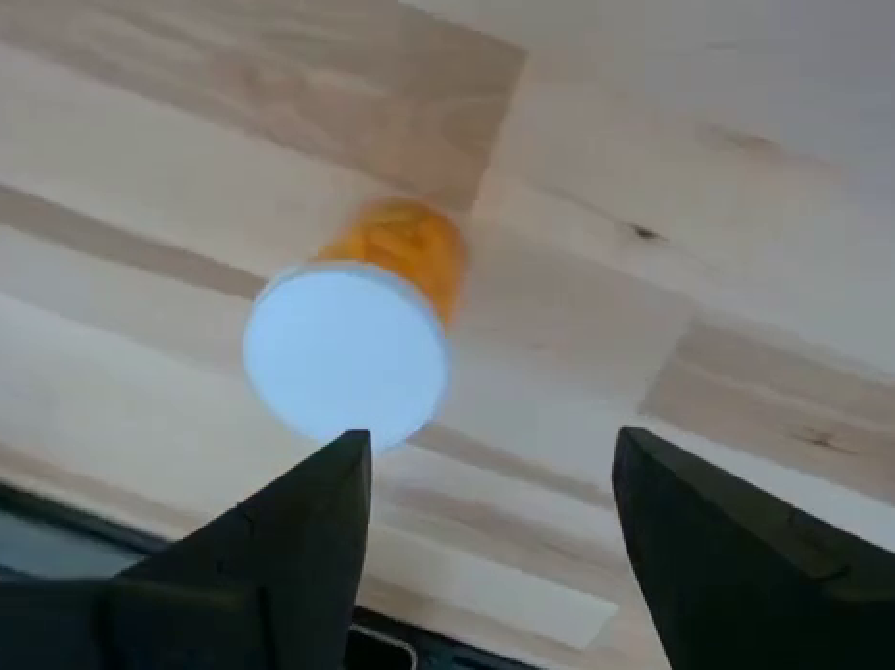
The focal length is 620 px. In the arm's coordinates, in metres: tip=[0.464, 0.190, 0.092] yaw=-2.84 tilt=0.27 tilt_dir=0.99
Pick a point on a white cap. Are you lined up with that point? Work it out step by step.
White cap: at (345, 337)
Going straight down, the gripper lands at: (536, 257)
Gap right in the picture ≈ -0.036 m
Gap up in the picture ≈ 0.005 m (measured parallel to the ground, though from here the point appears below the landing spot)
Picture right, in the arm's axes = (cos(yaw), sin(yaw)) = (cos(-2.84), sin(-2.84)) = (-0.955, -0.297)
Picture up, in the arm's axes = (-sin(yaw), cos(yaw)) = (0.297, -0.955)
Move = gap right × picture right + gap up × picture up = -0.036 × (-0.955, -0.297) + 0.005 × (0.297, -0.955) = (0.036, 0.006) m
Goal = tip + move = (0.464, 0.190) + (0.036, 0.006) = (0.500, 0.196) m
Distance to move = √(0.036² + 0.006²) = 0.036 m
Lined up (within 0.02 m)? 0.036 ≥ 0.02, so no
